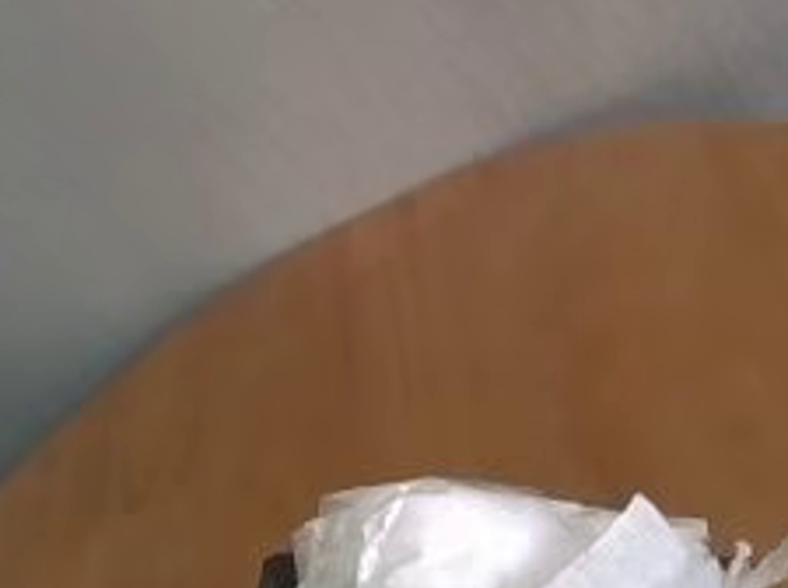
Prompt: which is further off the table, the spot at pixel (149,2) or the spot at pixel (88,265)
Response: The spot at pixel (149,2) is higher.

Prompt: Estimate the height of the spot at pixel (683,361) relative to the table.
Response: It's 0mm up.

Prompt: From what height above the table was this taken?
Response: The camera is at 259mm.

